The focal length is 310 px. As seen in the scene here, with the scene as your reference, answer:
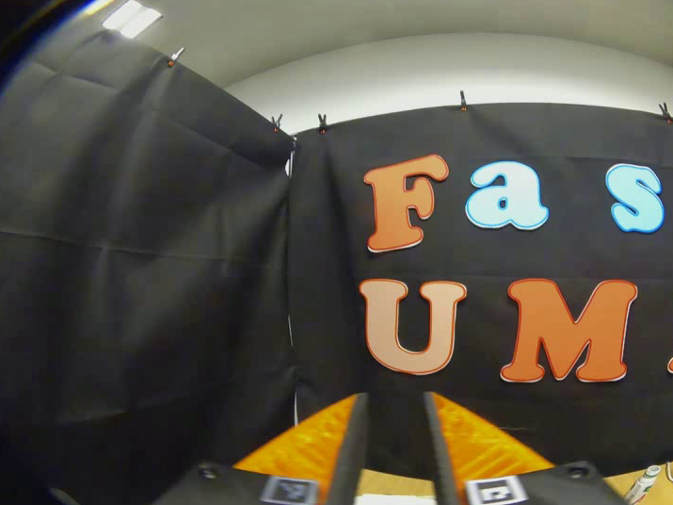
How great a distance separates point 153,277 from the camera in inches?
24.36

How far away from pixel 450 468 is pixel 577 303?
744 mm

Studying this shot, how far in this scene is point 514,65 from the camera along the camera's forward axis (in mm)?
1105

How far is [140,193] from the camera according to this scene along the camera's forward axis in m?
0.603

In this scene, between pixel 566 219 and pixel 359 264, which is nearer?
pixel 566 219

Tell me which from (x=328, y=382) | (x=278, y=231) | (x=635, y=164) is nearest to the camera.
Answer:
(x=635, y=164)

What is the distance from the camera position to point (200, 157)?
787 mm

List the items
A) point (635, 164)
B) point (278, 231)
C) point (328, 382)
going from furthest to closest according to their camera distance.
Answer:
point (278, 231), point (328, 382), point (635, 164)

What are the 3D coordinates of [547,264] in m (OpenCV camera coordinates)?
(0.530, 0.025, 0.628)

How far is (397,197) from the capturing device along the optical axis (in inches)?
36.40

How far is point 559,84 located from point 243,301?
1.818 meters

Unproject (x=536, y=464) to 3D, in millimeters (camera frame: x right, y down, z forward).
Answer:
(60, 77, 57)

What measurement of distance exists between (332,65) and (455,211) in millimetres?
1525

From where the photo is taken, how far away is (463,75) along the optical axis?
3.912 feet

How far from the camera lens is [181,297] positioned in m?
0.680

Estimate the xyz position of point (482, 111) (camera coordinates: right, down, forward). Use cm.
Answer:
(46.6, -56.4, 84.1)

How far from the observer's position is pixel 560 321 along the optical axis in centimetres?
57.3

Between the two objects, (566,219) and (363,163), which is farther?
(363,163)

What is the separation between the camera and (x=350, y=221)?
1.012 meters

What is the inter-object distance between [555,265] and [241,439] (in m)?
1.057

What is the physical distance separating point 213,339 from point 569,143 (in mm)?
1213

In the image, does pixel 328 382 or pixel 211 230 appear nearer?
pixel 211 230

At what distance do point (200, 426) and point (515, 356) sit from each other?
86.2 cm
